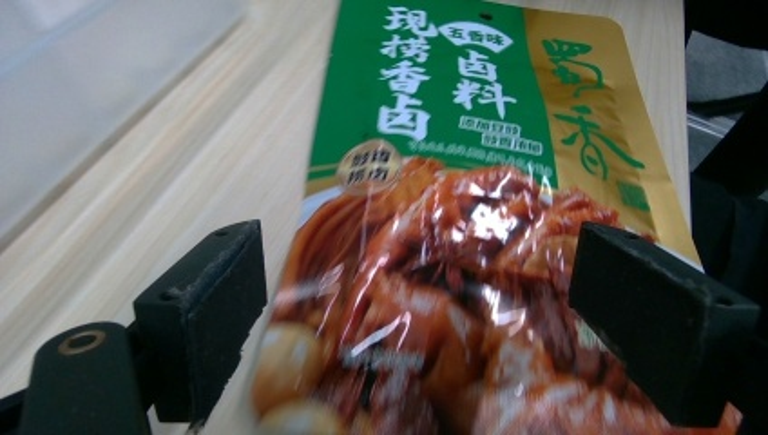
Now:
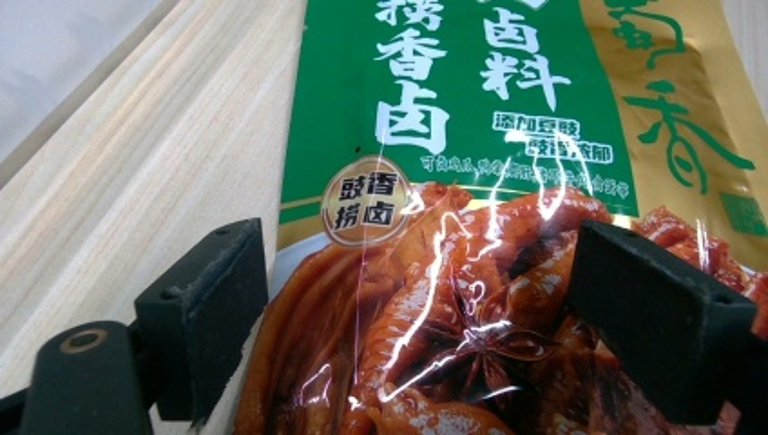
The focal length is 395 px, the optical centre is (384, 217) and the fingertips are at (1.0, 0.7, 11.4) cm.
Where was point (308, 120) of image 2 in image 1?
[331, 114]
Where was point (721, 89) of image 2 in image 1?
[626, 115]
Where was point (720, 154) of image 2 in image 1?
[619, 157]
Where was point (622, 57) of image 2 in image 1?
[556, 88]
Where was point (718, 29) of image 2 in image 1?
[628, 76]
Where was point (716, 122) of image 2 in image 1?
[619, 135]
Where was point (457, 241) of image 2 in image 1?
[432, 192]
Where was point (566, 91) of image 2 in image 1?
[512, 107]
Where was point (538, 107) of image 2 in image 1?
[492, 116]
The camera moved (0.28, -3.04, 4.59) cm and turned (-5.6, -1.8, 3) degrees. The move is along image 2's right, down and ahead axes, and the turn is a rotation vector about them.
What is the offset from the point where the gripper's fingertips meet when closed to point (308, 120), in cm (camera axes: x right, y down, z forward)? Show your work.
In image 1: (331, 114)
Lens distortion: small
Without the rotation = (331, 114) rotated by (5.6, 1.8, -3) degrees = (336, 75)
Shift in y = 75 − 120 = -45 px
Pixels from centre = 75 − 217 = -142 px
Depth = (focal length × move down − pixels from centre × move ahead) / shift = (395 × (-3.04) − (-142) × 4.59) / (-45) = (-1200.8 − (-651.78)) / (-45) = -549.02 / (-45) = 12.2 cm
Right of the camera = (x − centre x) × depth / focal length = (308 − 384) × 12.2 / 395 = -2.3 cm
Down from the camera = (y − centre y) × depth / focal length = (120 − 217) × 12.2 / 395 = -3.0 cm
From the fingertips = (right, down, depth) − fingertips = (-2.3, -3.0, 12.2) − (1.0, 0.7, 11.4) = (-3.3, -3.7, 0.8) cm
Would closing now pinch that exact spot? no
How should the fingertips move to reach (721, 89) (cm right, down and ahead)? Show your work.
In image 1: (626, 115)
Lens distortion: small
Without the rotation = (626, 115) rotated by (5.6, 1.8, -3) degrees = (645, 56)
Shift in x = 645 − 721 = -76 px
Pixels from centre = 645 − 384 = 261 px
Depth = (focal length × move right − pixels from centre × move ahead) / shift = (395 × 0.28 − 261 × 4.59) / (-76) = (110.6 − 1197.99) / (-76) = -1087.39 / (-76) = 14.3 cm
Right of the camera ≈ 12.4 cm
Down from the camera ≈ -4.7 cm
From the fingertips = (right, down, depth) − fingertips = (12.4, -4.7, 14.3) − (1.0, 0.7, 11.4) = (11.4, -5.4, 2.9) cm
Would closing now pinch that exact spot? no
